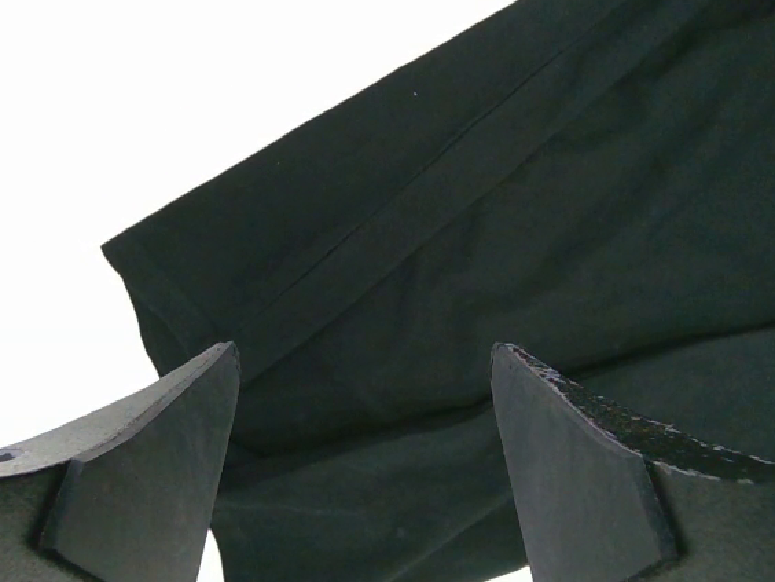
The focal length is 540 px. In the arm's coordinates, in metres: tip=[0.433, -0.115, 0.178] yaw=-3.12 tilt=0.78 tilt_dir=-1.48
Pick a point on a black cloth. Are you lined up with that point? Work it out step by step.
Black cloth: at (572, 185)
Going straight down, the gripper lands at: (384, 292)
Error right in the picture ≈ 0.102 m
Error up in the picture ≈ 0.059 m
Picture right, in the arm's axes = (cos(yaw), sin(yaw)) = (cos(-3.12), sin(-3.12)) = (-1.000, -0.022)
Picture up, in the arm's axes = (-sin(yaw), cos(yaw)) = (0.022, -1.000)
Move = error right × picture right + error up × picture up = 0.102 × (-1.000, -0.022) + 0.059 × (0.022, -1.000) = (-0.101, -0.061) m
Goal = tip + move = (0.433, -0.115) + (-0.101, -0.061) = (0.332, -0.176) m
Distance to move = √((-0.101)² + (-0.061)²) = 0.118 m
Lined up (within 0.02 m)? 0.118 ≥ 0.02, so no
